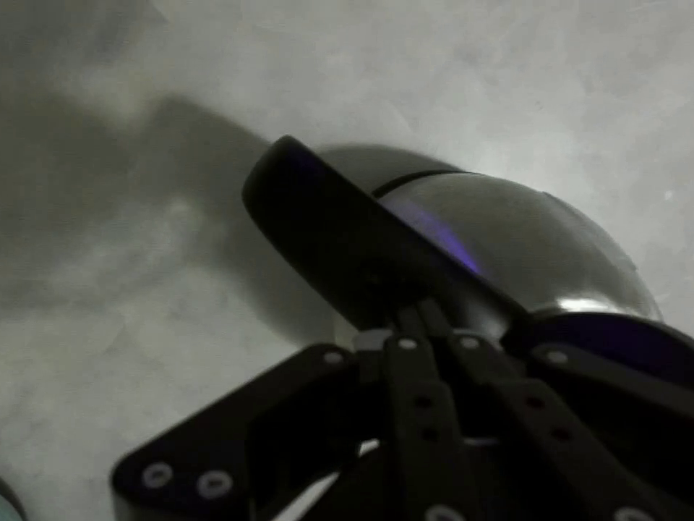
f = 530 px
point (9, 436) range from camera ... 40 centimetres.
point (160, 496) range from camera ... 8 centimetres.
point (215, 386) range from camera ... 41 centimetres.
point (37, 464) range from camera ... 41 centimetres.
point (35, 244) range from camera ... 37 centimetres.
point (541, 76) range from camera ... 38 centimetres.
